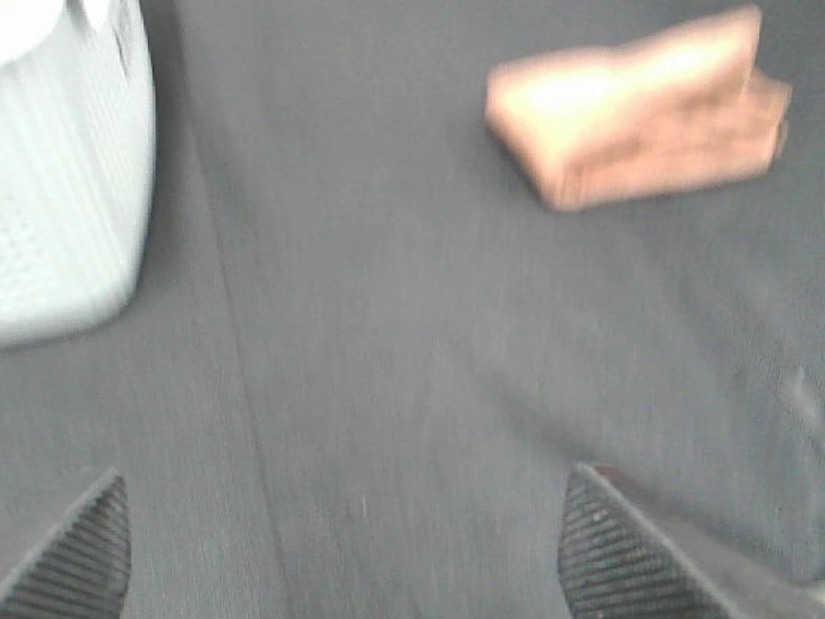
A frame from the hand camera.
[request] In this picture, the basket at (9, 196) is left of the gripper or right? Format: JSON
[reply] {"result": "left"}
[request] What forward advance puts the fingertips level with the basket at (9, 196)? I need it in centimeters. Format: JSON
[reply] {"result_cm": 25.5}
